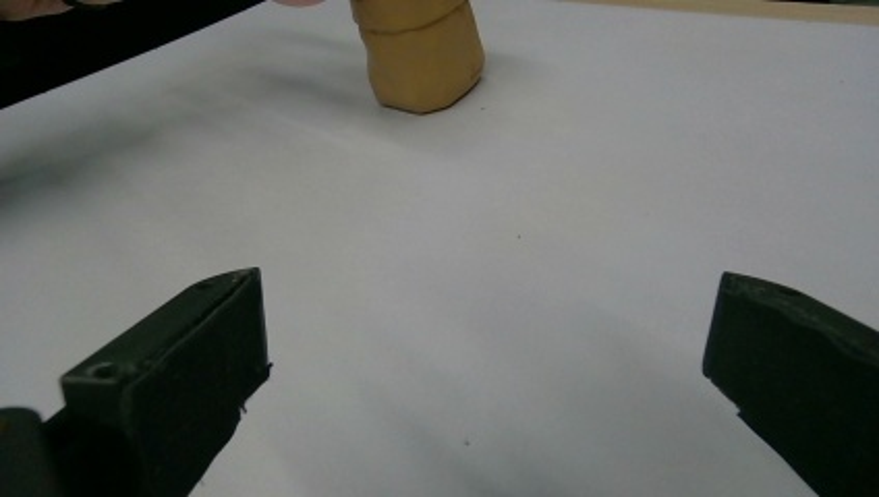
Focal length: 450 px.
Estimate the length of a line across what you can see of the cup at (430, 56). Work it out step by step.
Actual span: about 8.2 cm
Edge pixels: (367, 56), (484, 56)
Span in pixels = 484 - 367 = 117 px
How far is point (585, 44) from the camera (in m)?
0.34
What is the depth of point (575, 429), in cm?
14.9
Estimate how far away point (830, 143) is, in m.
0.22
